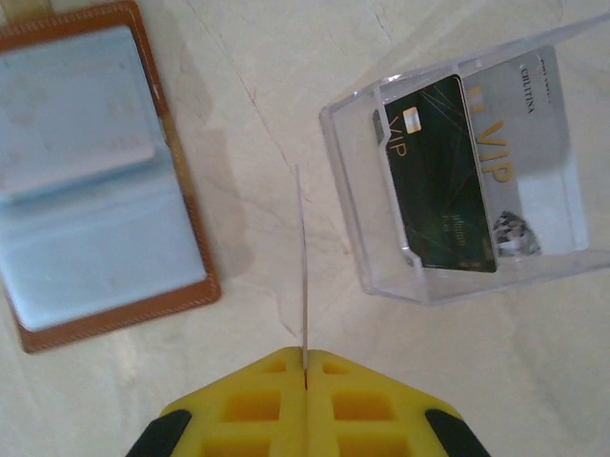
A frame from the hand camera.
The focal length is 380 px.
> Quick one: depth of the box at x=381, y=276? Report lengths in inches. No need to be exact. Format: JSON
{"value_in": 8}
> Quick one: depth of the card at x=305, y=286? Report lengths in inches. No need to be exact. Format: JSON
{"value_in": 8}
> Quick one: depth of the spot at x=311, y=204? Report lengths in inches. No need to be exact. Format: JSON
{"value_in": 8}
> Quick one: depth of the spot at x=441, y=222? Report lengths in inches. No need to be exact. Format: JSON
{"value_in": 7}
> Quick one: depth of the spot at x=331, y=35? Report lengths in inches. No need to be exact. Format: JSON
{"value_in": 8}
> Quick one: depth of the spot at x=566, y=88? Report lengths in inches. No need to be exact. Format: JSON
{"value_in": 8}
